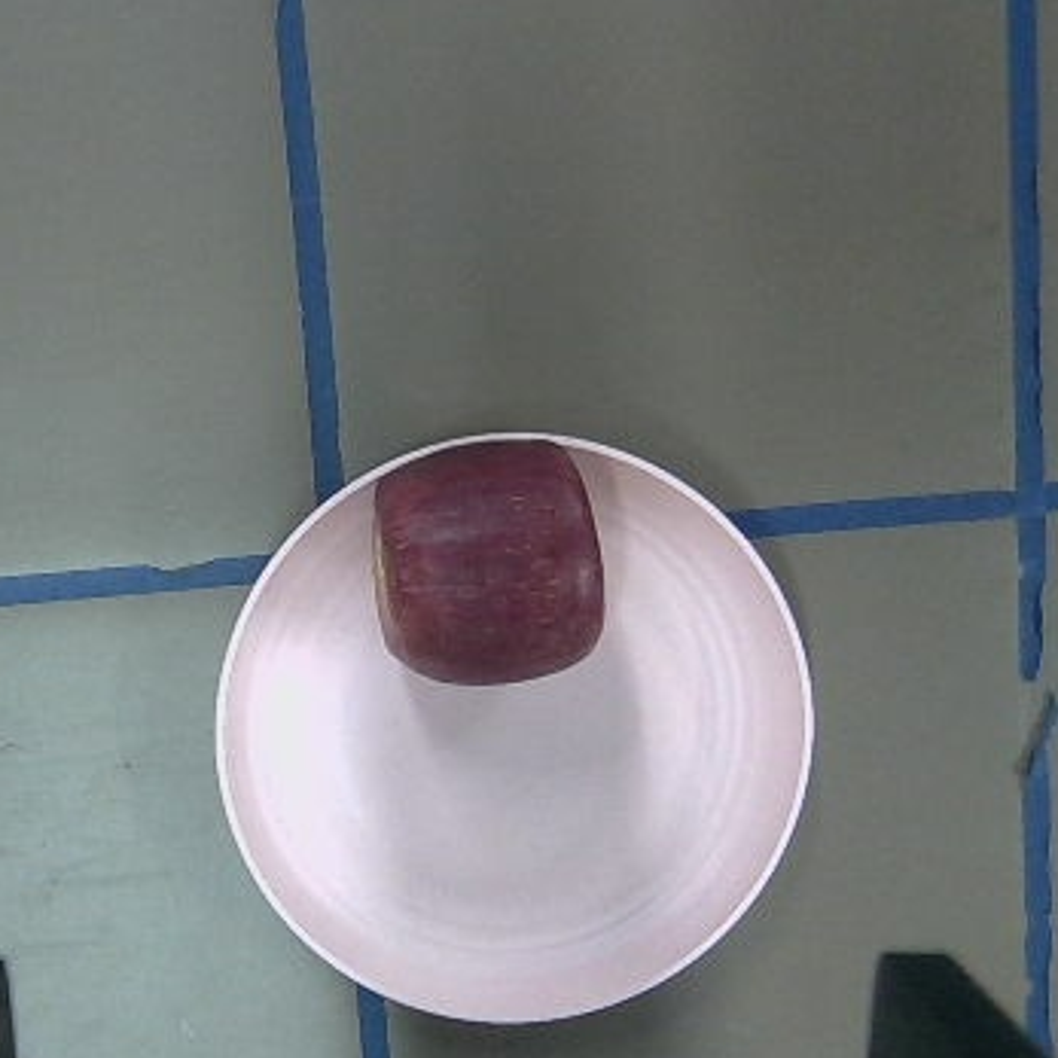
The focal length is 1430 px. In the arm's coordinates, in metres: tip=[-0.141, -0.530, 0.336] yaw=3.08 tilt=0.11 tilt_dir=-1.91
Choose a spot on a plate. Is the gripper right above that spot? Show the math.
Plate: at (516, 852)
Where the gripper would land: (362, 664)
Offset right in the picture ≈ 0.053 m
Offset up in the picture ≈ -0.067 m
Picture right, in the arm's axes = (cos(yaw), sin(yaw)) = (cos(3.08), sin(3.08)) = (-0.998, 0.062)
Picture up, in the arm's axes = (-sin(yaw), cos(yaw)) = (-0.062, -0.998)
Move = offset right · picture right + offset up · picture up = 0.053 · (-0.998, 0.062) + (-0.067) · (-0.062, -0.998) = (-0.049, 0.070) m
Goal = tip + move = (-0.141, -0.530) + (-0.049, 0.070) = (-0.190, -0.460) m
Length of the move = √((-0.049)² + 0.070²) = 0.085 m
Lined up (within 0.02 m)? 0.085 ≥ 0.02, so no
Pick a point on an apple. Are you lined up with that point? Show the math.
Apple: at (483, 529)
Where the gripper would land: (362, 664)
Offset right in the picture ≈ 0.033 m
Offset up in the picture ≈ 0.048 m
Picture right, in the arm's axes = (cos(yaw), sin(yaw)) = (cos(3.08), sin(3.08)) = (-0.998, 0.062)
Picture up, in the arm's axes = (-sin(yaw), cos(yaw)) = (-0.062, -0.998)
Move = offset right · picture right + offset up · picture up = 0.033 · (-0.998, 0.062) + 0.048 · (-0.062, -0.998) = (-0.036, -0.046) m
Goal = tip + move = (-0.141, -0.530) + (-0.036, -0.046) = (-0.177, -0.576) m
Length of the move = √((-0.036)² + (-0.046)²) = 0.058 m
Lined up (within 0.02 m)? 0.058 ≥ 0.02, so no
